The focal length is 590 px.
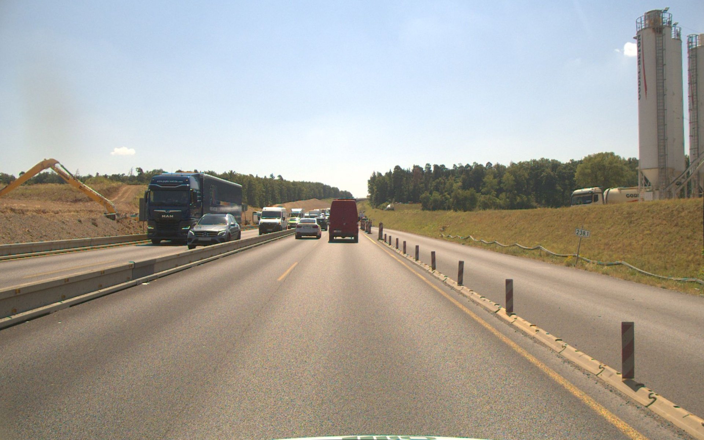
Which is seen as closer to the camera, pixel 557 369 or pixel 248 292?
pixel 557 369

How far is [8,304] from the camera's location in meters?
8.08

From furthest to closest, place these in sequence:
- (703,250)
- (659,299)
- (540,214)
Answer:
1. (540,214)
2. (703,250)
3. (659,299)

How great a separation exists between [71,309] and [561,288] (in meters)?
10.1

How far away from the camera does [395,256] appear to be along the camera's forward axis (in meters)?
24.5

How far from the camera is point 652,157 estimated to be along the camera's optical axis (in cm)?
5313

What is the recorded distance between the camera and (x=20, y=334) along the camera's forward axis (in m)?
7.70

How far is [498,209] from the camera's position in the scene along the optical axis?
201 feet

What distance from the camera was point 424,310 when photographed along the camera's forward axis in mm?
10000

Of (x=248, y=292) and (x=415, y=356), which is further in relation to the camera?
(x=248, y=292)

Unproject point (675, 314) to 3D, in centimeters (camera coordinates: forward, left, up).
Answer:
(1003, -539, -158)

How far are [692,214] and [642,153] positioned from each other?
33.8 metres

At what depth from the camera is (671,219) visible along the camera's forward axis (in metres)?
24.0

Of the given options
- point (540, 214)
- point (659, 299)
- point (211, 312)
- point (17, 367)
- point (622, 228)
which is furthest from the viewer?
point (540, 214)

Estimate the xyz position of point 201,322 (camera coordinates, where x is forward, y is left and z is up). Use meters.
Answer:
(8.52, 2.24, -1.45)

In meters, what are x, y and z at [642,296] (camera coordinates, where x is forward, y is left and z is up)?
(12.24, -5.90, -1.59)

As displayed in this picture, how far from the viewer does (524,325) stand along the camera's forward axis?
8543 millimetres

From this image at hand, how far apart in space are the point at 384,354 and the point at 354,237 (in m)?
32.4

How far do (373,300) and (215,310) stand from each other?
2928mm

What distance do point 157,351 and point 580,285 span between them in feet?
34.9

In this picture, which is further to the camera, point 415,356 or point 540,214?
point 540,214

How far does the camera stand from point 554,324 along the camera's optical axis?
8.77 metres

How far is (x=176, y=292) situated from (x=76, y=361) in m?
5.79
